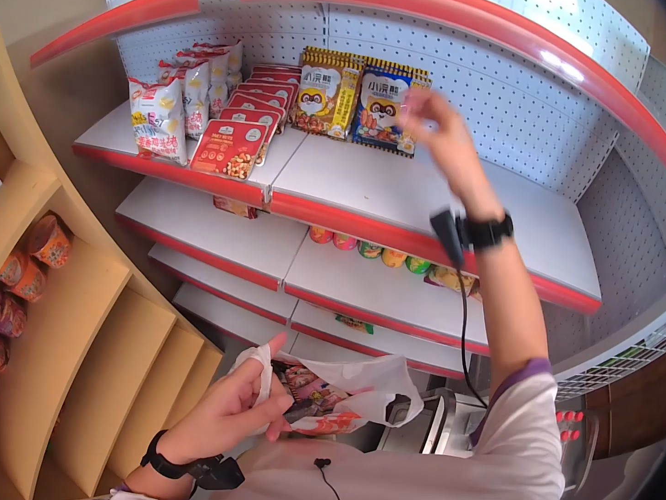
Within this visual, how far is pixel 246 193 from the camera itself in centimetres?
44.5

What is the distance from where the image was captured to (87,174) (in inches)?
26.11

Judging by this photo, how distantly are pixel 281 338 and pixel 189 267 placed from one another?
877 mm

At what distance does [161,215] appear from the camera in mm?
775

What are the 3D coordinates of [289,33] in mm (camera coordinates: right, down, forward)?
(-75, -446, 452)

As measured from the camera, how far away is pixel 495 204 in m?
0.26

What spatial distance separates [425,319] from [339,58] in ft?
2.13

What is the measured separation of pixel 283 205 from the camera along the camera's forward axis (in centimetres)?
43.1

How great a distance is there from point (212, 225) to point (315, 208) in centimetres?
48.0

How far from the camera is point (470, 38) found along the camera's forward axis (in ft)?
1.18

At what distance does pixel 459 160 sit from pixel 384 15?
0.35m

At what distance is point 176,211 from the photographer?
781 mm

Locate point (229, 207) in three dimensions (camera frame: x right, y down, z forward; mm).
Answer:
(-304, -126, 787)

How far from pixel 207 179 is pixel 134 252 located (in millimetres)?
808

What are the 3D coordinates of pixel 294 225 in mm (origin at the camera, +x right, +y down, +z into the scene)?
(-110, -71, 796)

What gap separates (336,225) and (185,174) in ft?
0.96

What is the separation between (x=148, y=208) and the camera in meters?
0.77

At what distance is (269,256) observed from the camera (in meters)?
0.75
